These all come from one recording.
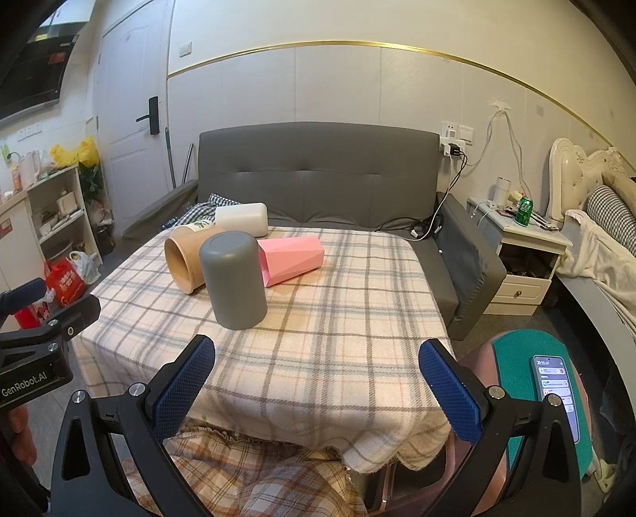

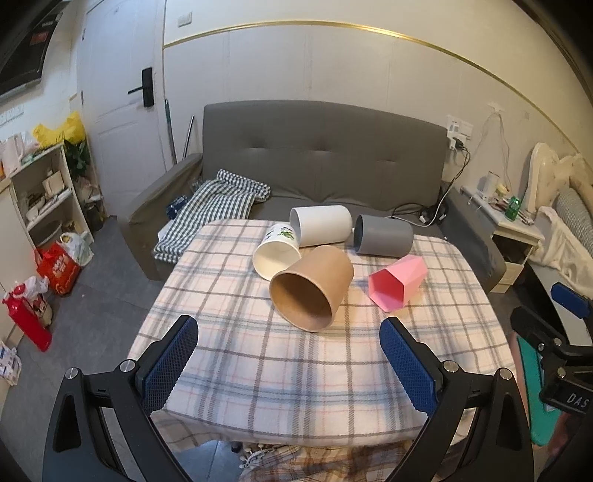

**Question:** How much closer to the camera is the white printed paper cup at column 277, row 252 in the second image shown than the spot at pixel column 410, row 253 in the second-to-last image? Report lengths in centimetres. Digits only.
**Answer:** 11.4

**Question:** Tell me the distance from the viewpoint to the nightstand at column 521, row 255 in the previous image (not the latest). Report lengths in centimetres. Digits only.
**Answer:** 97.6

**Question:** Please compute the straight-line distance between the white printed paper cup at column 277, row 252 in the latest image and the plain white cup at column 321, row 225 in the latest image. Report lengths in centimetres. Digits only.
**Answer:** 10.2

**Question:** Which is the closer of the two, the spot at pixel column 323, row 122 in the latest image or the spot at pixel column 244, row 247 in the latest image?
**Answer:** spot at pixel column 244, row 247 in the latest image

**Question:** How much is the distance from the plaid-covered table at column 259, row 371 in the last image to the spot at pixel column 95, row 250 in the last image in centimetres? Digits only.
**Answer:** 164.6

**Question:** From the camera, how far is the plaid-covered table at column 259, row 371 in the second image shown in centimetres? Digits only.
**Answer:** 23.4

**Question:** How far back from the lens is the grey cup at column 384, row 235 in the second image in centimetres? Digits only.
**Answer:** 36.3

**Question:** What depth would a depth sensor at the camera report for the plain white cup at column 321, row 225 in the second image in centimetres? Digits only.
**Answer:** 38.1

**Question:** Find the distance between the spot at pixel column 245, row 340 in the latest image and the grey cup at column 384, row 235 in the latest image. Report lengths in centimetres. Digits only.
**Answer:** 27.3

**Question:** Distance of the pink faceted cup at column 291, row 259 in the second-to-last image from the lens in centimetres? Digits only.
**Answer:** 33.8

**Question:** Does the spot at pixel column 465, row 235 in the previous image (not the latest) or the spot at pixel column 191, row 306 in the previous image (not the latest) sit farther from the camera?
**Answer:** spot at pixel column 465, row 235 in the previous image (not the latest)

